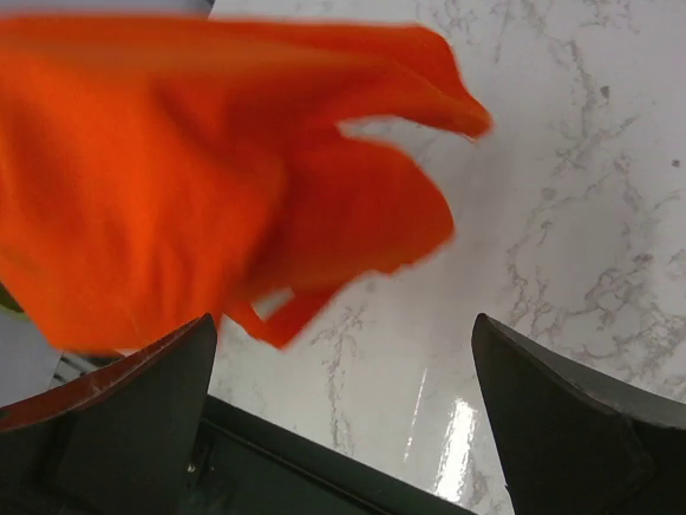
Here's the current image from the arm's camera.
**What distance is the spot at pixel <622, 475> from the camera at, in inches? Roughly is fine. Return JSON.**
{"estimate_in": 3}

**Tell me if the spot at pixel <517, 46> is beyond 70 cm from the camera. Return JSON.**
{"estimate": false}

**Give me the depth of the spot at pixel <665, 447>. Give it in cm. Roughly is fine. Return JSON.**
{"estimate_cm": 6}

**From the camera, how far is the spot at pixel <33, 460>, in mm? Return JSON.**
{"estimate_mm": 65}

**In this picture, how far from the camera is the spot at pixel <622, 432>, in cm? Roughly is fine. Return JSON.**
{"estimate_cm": 7}

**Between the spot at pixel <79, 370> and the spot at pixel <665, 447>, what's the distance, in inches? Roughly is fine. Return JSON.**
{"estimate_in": 33}

